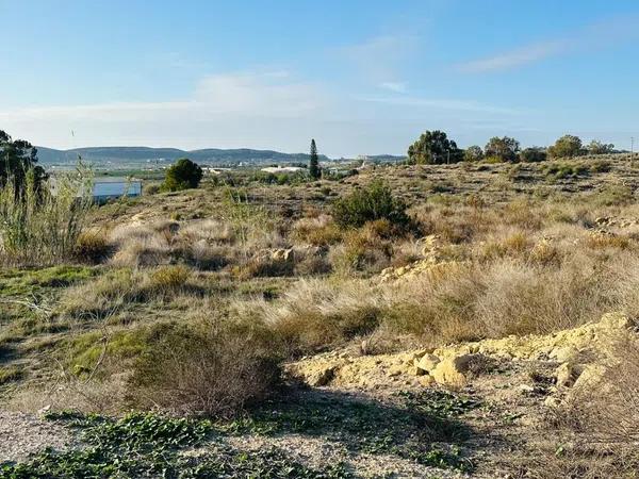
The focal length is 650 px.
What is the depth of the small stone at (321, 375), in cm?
681.2
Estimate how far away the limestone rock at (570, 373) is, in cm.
546.5
